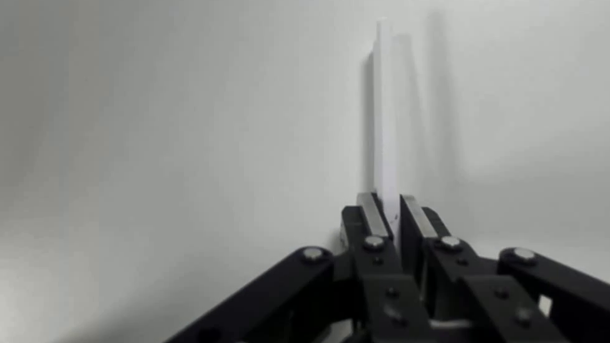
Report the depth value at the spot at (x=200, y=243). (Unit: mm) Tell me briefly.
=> The depth is 188 mm.
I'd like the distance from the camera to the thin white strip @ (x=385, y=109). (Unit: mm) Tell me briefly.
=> Depth: 165 mm.
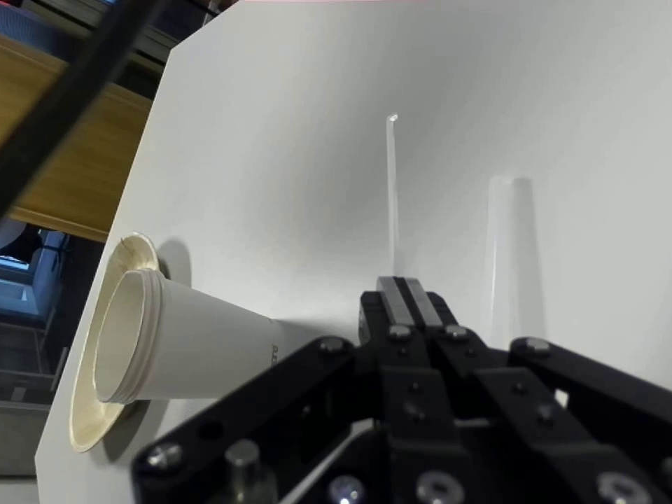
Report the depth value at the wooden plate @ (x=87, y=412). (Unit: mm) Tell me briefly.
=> The depth is 550 mm.
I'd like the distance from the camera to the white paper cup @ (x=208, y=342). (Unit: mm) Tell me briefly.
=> Depth: 268 mm.
